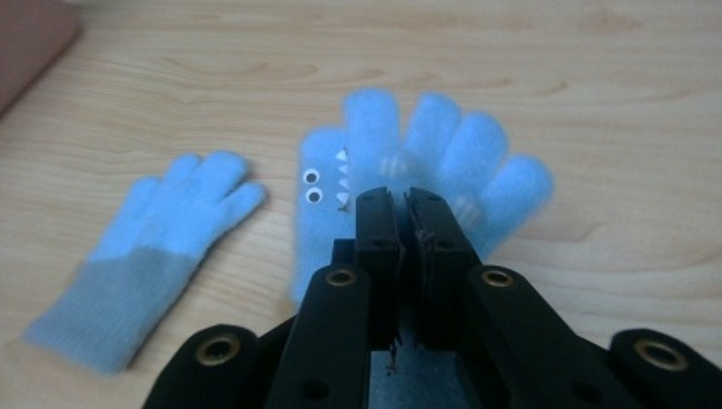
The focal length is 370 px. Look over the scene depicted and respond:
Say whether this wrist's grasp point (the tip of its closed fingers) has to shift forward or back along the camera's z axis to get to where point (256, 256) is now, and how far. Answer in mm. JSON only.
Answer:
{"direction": "forward", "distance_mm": 87}

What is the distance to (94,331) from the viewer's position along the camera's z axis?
172 millimetres

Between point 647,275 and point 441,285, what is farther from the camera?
point 647,275

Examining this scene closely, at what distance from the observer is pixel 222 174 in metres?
0.218

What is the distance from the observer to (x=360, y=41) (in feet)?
0.924

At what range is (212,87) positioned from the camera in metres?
0.280

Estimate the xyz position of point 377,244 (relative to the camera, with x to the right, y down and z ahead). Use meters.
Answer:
(0.004, 0.009, 0.081)

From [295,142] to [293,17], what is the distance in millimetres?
140

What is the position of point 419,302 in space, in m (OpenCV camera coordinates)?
(0.013, 0.022, 0.081)

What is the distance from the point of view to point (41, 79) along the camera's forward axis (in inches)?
12.62

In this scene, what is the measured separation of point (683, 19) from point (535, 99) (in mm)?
121

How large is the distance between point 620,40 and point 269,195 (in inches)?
9.78

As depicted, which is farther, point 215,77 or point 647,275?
point 215,77

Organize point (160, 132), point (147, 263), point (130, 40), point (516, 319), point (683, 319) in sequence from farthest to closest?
point (130, 40)
point (160, 132)
point (147, 263)
point (683, 319)
point (516, 319)

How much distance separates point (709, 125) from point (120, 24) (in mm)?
463

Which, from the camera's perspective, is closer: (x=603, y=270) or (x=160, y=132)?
(x=603, y=270)

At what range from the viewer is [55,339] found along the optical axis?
0.170m

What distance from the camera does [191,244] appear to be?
7.69 inches

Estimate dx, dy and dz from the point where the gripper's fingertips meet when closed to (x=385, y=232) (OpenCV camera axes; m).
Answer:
(-0.003, 0.000, -0.028)

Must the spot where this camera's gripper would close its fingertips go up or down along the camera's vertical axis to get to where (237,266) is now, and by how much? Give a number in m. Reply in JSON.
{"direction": "down", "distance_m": 0.027}

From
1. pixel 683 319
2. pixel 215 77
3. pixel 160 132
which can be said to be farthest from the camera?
pixel 215 77

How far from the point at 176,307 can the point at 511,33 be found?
0.908ft

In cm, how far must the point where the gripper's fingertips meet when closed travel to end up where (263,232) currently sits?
11.4

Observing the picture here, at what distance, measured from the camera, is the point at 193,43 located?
1.031ft

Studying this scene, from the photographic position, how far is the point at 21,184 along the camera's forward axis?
0.838 ft

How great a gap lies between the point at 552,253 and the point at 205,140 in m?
0.222

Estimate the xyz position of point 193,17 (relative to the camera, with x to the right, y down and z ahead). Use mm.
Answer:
(-153, -170, 336)
